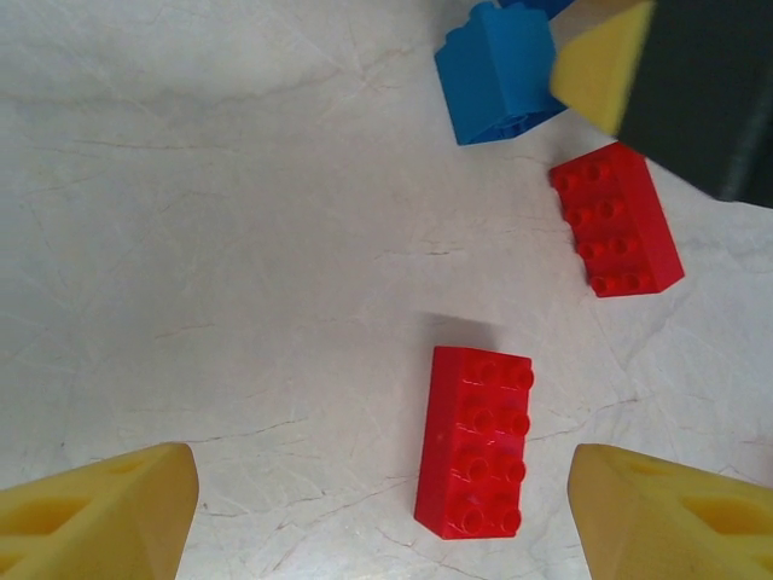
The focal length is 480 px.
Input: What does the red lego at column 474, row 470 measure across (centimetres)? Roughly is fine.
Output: 4 cm
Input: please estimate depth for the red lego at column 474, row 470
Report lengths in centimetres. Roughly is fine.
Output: 16 cm
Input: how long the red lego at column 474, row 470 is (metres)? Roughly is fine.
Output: 0.06 m
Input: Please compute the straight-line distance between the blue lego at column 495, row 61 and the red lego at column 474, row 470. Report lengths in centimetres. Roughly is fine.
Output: 14 cm
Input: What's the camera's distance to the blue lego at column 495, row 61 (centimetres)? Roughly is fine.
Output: 16 cm
